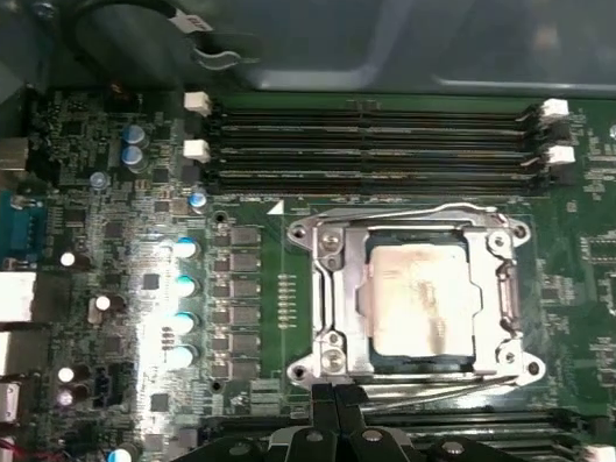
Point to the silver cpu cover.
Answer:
(326, 282)

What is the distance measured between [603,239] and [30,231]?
237 millimetres

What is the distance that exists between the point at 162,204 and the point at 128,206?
0.01 metres

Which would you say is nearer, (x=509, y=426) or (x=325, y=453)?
(x=325, y=453)

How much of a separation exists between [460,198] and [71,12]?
0.16 meters

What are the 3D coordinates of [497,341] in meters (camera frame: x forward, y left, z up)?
(0.181, -0.075, -0.043)

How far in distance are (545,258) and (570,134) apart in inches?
2.06

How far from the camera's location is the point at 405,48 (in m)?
0.17

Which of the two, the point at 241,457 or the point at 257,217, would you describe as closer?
the point at 241,457

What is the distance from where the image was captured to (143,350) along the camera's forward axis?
0.18 metres

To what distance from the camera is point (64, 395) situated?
162 mm

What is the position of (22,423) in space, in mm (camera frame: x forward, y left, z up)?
(162, 101, -68)

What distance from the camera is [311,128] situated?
198 mm

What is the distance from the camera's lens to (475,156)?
0.656 feet

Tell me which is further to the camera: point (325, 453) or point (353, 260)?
point (353, 260)

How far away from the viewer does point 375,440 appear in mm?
112

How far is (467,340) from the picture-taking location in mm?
180

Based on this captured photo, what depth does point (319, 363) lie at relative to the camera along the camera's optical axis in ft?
0.58
